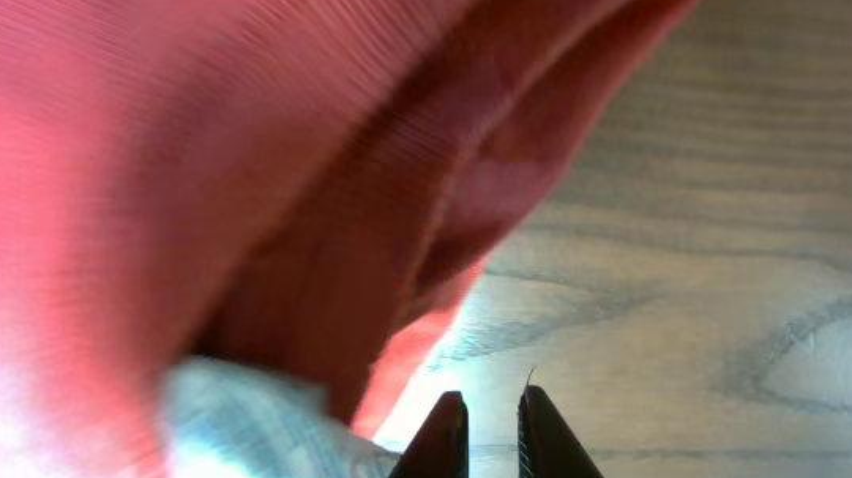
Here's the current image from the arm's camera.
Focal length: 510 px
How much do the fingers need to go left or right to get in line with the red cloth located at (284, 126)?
left: 1.8 inches
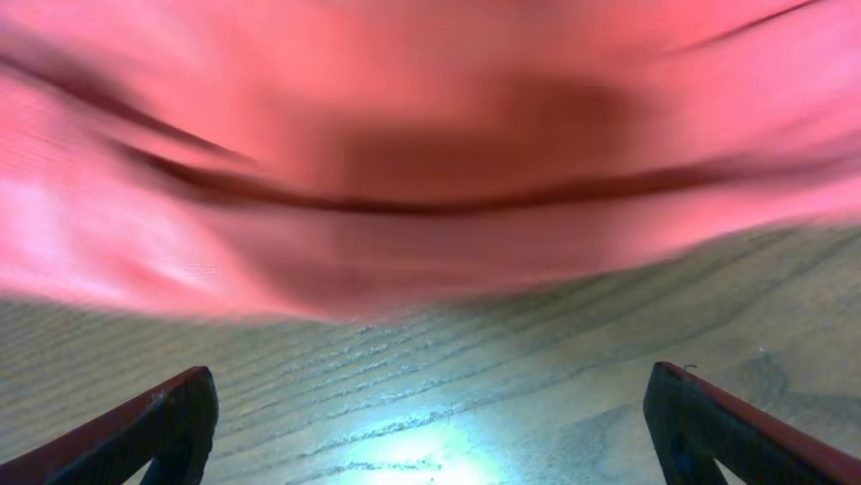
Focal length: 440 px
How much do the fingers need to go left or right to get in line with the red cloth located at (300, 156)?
left: 2.0 inches
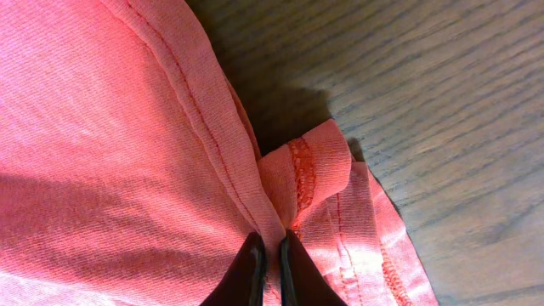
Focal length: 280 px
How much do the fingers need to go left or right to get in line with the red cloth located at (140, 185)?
left: 1.9 inches
